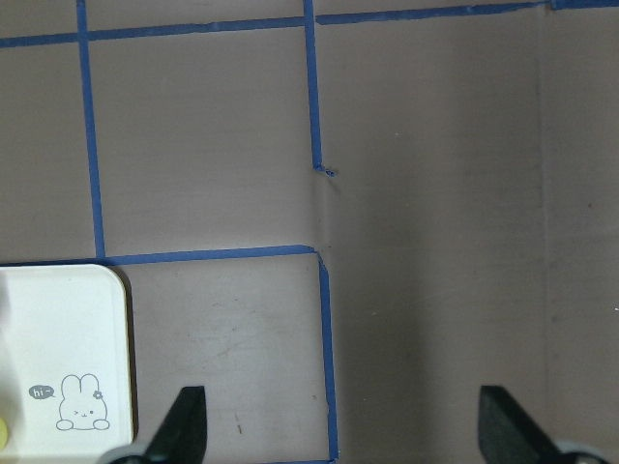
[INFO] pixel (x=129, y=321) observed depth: 19.3 inches.
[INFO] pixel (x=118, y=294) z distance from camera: 19.1 inches.
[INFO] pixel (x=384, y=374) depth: 19.2 inches.
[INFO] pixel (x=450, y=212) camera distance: 18.9 inches.
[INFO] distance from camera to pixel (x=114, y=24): 18.6 inches.
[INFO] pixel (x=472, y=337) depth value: 19.1 inches.
